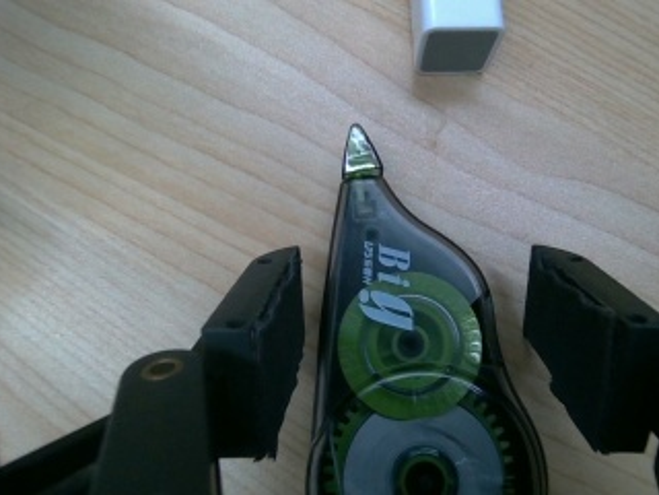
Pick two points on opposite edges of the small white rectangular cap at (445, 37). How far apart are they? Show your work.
Physical span ≈ 2.0 cm
Edge pixels: (414, 37), (499, 37)
Apparent span = 499 - 414 = 85 px
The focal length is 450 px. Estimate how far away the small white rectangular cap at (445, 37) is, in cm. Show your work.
Distance = focal length × physical span / apparent span = 450 × 2.0 / 85 = 10.6 cm
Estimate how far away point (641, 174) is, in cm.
12.0
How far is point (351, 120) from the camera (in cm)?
11.9
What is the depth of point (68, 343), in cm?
10.5
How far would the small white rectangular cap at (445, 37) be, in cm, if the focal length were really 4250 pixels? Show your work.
Distance = focal length × physical span / apparent span = 4250 × 2.0 / 85 = 100.0 cm
